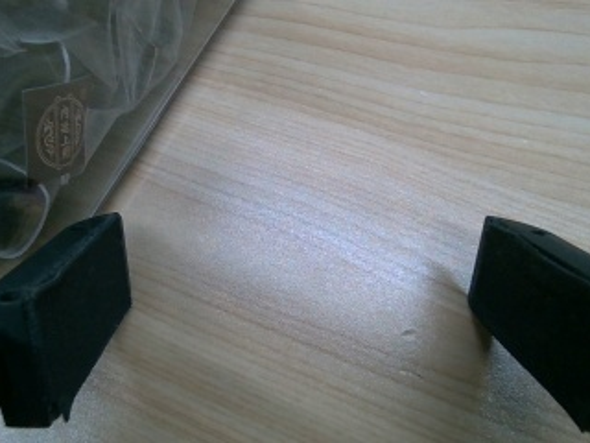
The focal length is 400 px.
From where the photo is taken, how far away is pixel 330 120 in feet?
0.466

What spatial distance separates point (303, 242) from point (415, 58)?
3.39 inches

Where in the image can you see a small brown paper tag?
[59, 128]

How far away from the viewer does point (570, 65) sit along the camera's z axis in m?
0.154

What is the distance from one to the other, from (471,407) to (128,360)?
0.093 meters

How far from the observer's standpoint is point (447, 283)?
0.120 m

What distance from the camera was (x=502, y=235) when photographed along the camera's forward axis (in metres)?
0.087

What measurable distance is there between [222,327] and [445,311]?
64 mm

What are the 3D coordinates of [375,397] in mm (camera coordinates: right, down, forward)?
(21, 47, 107)

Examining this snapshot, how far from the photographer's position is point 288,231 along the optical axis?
125 mm

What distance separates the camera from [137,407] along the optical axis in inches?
4.11

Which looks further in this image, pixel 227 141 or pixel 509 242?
pixel 227 141

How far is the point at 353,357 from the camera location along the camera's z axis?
111mm

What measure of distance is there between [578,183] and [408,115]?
0.187 feet

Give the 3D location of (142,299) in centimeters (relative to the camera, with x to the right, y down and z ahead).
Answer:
(-4.6, 2.3, 11.7)

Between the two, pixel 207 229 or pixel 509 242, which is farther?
pixel 207 229

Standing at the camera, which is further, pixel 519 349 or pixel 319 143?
pixel 319 143

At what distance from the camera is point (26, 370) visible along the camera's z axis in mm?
61
